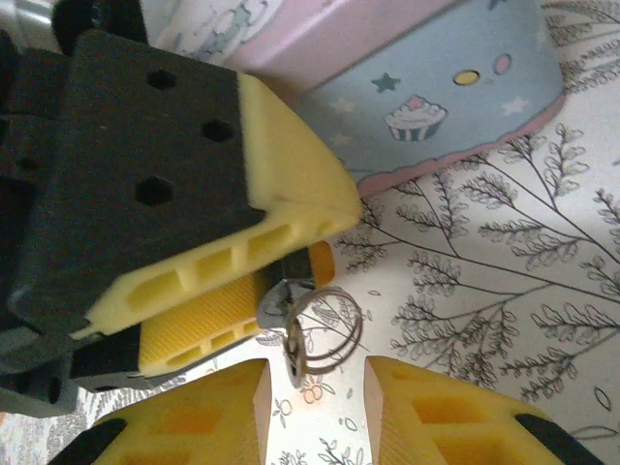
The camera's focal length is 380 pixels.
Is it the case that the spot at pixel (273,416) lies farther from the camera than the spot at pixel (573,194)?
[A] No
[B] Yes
B
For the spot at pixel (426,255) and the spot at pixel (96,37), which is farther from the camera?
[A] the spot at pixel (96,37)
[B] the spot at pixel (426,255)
B
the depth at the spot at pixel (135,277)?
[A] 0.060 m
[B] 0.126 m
A
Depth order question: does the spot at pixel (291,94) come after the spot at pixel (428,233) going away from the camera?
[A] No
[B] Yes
A
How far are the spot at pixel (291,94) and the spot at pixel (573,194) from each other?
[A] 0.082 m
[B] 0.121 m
A
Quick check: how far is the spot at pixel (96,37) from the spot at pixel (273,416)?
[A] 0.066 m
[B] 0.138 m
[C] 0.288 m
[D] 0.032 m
B
